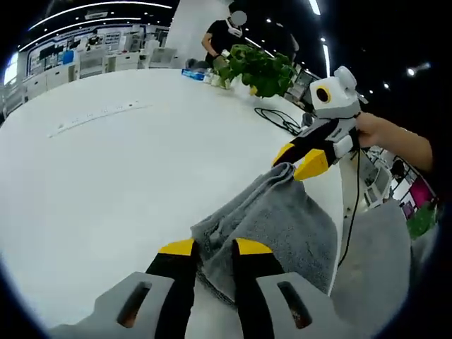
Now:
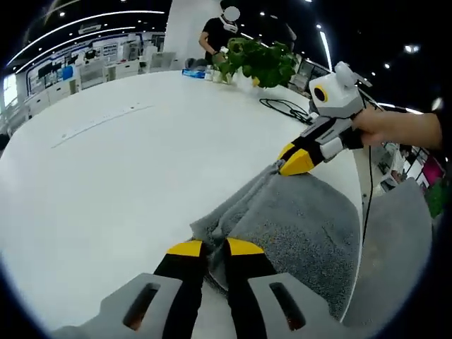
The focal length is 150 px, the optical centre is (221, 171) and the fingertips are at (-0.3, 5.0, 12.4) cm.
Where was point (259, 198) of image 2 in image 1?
[256, 205]
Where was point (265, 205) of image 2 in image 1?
[261, 213]
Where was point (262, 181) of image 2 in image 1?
[260, 190]
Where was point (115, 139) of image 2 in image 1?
[113, 137]
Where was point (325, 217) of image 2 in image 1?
[310, 231]
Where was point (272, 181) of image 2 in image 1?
[268, 190]
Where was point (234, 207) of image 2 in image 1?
[234, 212]
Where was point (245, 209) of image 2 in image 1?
[242, 216]
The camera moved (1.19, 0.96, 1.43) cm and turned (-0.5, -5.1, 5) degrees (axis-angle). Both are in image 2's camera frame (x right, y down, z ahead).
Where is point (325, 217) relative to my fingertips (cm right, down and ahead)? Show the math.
Match in image 1: (310, 231)
Lens distortion: too large to triangulate
Depth by eye ≈ 13.2 cm
Right of the camera ≈ 11.7 cm
Down from the camera ≈ 5.1 cm
Offset = (right, down, depth) - fingertips = (11.7, 5.1, 13.2) - (-0.3, 5.0, 12.4) = (12.0, 0.1, 0.8) cm
If I closed now, would that point be between the fingertips? no
